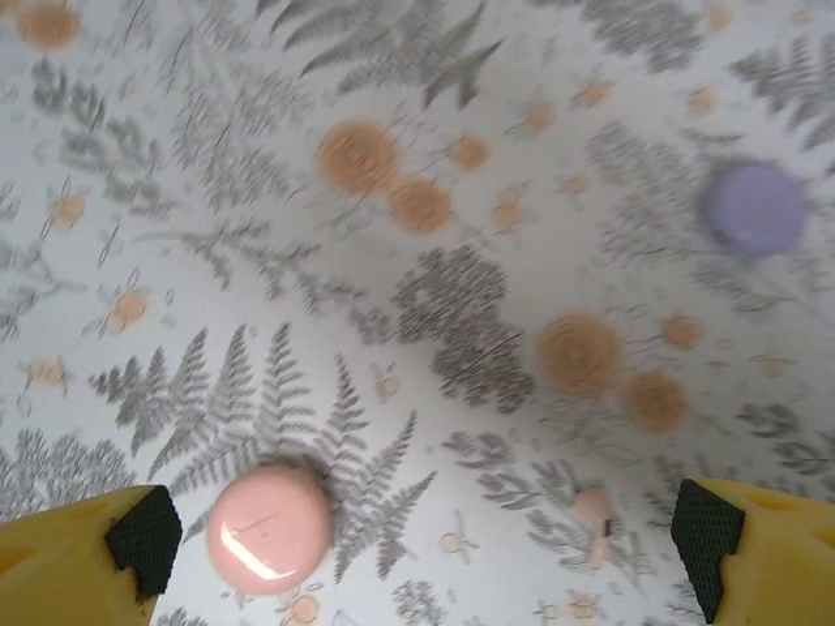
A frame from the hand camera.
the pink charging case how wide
4.8 cm.

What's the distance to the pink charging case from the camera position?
20.1 cm.

